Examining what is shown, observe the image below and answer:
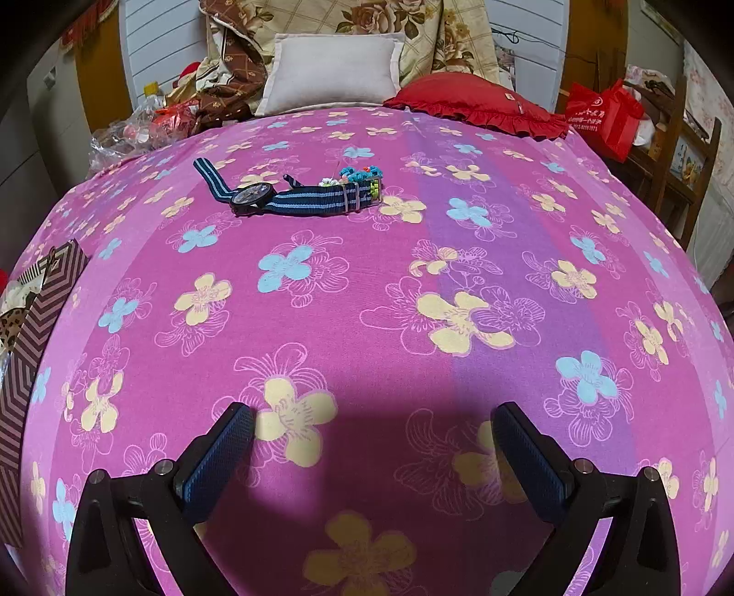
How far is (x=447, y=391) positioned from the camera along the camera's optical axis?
0.391ft

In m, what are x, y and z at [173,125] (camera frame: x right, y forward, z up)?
(-0.586, 0.526, 0.597)

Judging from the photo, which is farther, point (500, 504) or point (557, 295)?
point (557, 295)

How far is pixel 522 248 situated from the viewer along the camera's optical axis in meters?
0.178

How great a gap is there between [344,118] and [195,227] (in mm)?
358

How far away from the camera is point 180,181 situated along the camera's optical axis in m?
0.279

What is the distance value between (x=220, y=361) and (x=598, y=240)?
12.35 inches

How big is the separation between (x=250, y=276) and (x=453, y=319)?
0.122 meters

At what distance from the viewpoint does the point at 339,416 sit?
0.373ft

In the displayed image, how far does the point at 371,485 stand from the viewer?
9.7cm

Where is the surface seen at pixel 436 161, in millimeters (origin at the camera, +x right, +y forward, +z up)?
(74, 267, 180)

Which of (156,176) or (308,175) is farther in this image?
(156,176)

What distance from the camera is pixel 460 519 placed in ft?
0.284

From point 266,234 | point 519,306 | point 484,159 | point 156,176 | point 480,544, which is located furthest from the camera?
point 156,176

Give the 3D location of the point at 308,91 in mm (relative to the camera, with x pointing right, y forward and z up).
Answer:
(-169, 563, 642)

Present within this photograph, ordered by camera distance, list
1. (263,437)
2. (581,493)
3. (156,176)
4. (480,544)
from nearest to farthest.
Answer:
(581,493)
(480,544)
(263,437)
(156,176)

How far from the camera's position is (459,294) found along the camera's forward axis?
0.498ft

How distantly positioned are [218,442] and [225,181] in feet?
0.950

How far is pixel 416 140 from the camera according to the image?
310mm

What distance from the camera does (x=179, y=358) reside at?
0.422 feet

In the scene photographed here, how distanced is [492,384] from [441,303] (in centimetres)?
5.2

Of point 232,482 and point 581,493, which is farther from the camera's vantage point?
point 232,482

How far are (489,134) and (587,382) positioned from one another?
444 mm
